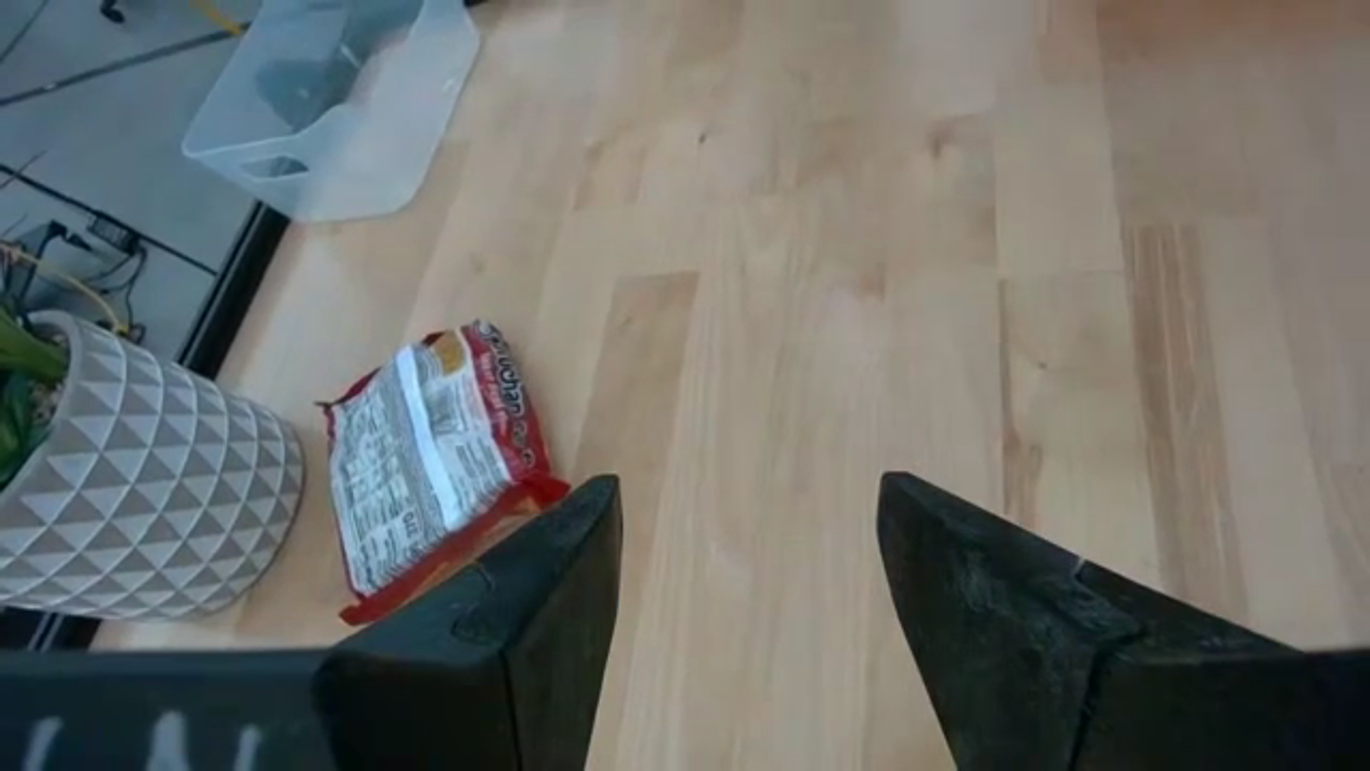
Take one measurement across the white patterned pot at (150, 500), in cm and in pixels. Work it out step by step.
Physical size ≈ 12.5 cm
Edges: (126, 616), (175, 364)
Size in the image = √((175 − 126)² + (616 − 364)²) = 257 px
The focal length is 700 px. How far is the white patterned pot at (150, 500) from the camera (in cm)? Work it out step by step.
Distance from the camera = focal length × physical size / size in the image = 700 × 12.5 / 257 = 34.0 cm
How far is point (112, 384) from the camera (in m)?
0.305
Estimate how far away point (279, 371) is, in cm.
44.7
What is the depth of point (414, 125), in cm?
46.3
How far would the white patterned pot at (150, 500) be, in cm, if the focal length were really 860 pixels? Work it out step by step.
Distance from the camera = focal length × physical size / size in the image = 860 × 12.5 / 257 = 41.8 cm
